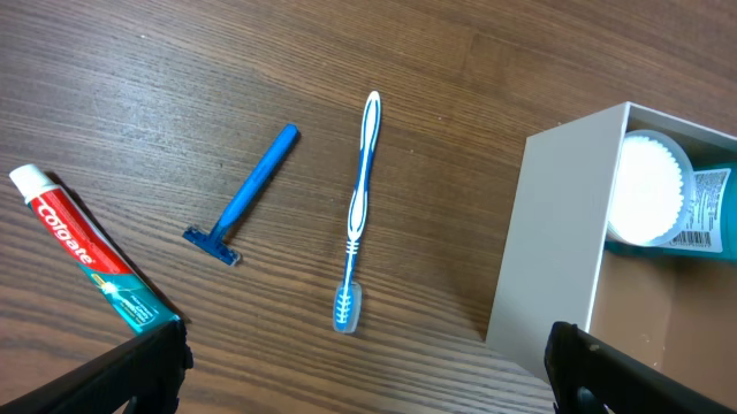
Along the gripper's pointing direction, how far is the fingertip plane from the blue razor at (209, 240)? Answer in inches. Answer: Looks like 6.1 inches.
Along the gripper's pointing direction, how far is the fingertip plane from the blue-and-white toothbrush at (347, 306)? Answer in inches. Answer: Looks like 5.6 inches.
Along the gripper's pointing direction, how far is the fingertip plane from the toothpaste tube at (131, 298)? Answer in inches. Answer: Looks like 5.0 inches.
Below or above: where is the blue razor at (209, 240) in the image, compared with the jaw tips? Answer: In the image, the blue razor at (209, 240) is above the jaw tips.
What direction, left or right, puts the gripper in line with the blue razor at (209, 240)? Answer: It's left for the blue razor at (209, 240).
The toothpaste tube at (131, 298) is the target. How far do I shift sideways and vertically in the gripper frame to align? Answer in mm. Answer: It's 161 millimetres left and 94 millimetres down.
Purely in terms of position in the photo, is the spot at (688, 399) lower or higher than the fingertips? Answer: The spot at (688, 399) is lower in the photo.
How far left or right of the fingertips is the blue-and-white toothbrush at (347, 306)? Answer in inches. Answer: About 0.6 inches left, I think.
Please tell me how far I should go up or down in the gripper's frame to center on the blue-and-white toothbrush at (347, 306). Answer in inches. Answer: Move 4.4 inches down.
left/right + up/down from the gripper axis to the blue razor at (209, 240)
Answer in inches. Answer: You'd move 4.4 inches left and 2.5 inches down.
